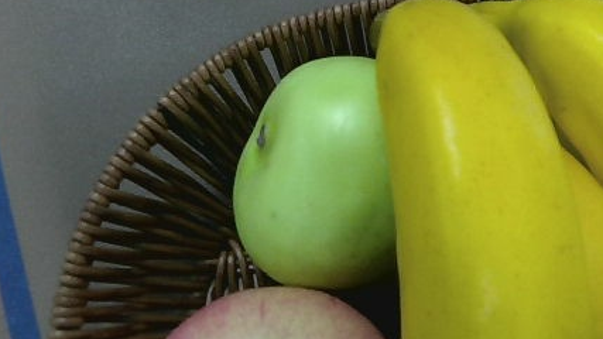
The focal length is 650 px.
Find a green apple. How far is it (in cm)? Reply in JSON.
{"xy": [312, 197], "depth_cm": 18.0}
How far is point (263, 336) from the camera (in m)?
0.168
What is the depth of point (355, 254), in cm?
18.3
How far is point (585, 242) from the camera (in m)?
0.138
